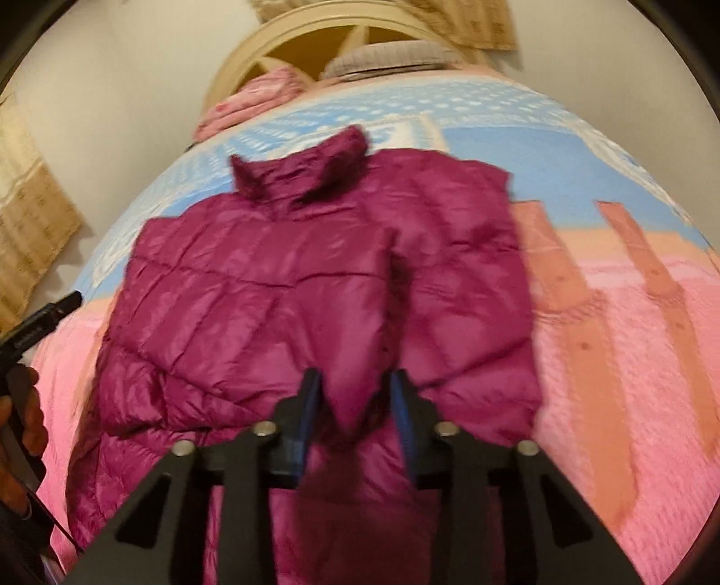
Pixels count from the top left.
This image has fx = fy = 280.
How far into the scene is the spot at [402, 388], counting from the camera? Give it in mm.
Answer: Around 97 mm.
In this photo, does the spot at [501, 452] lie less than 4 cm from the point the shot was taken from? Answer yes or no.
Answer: No.
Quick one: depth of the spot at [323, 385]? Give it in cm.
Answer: Looks like 11 cm.
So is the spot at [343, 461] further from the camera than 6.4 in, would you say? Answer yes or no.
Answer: No.
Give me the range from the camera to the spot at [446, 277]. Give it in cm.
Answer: Roughly 15 cm from the viewpoint.
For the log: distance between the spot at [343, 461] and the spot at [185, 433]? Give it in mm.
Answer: Close to 112 mm.
